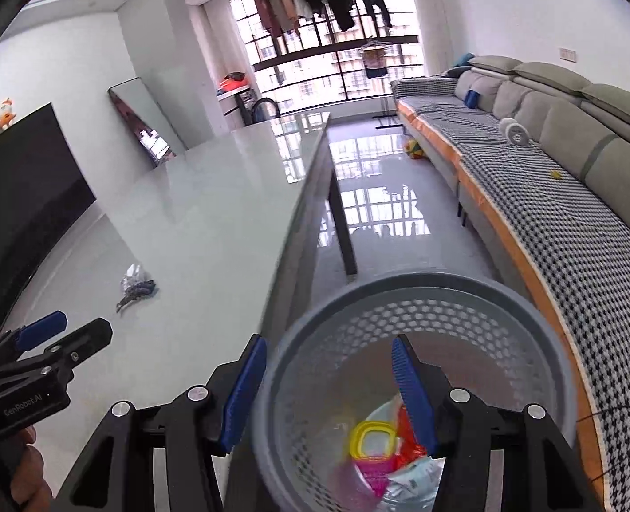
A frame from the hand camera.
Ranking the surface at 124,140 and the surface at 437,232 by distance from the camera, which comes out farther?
The surface at 124,140.
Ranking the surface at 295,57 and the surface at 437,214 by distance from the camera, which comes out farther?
The surface at 295,57.
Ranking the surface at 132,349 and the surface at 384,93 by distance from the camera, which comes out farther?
The surface at 384,93.
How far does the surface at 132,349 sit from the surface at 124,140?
216 centimetres.
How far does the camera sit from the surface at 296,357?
24 centimetres.
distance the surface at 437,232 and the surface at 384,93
279 centimetres.
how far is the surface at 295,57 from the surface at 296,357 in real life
387 centimetres.
